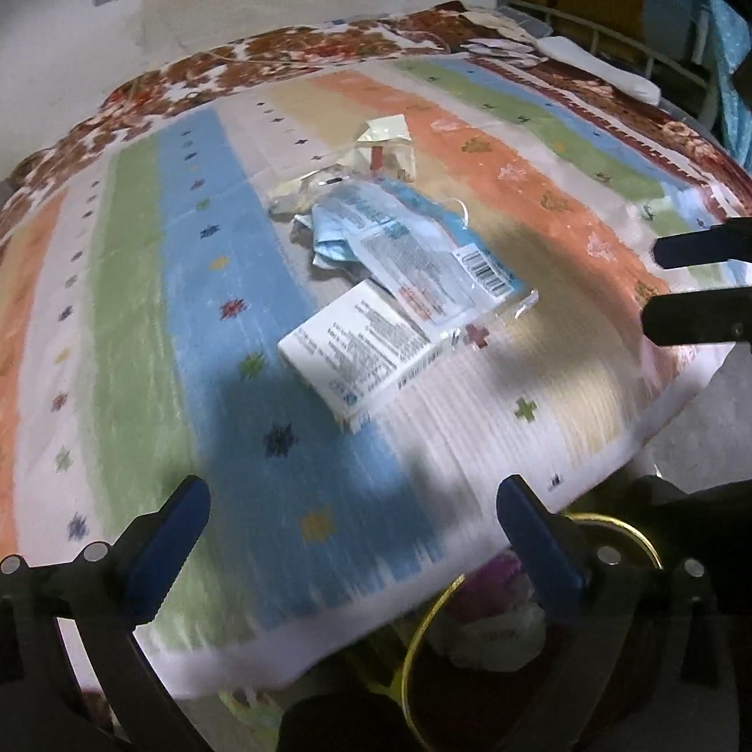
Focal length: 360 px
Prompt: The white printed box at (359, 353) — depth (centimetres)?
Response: 20.6 centimetres.

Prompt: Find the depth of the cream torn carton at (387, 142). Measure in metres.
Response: 0.269 metres.

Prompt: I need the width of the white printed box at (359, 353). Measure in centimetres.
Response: 7.0 centimetres.

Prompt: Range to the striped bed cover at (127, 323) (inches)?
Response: 10.9 inches.

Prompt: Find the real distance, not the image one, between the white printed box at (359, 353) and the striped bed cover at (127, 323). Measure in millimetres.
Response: 225 millimetres.

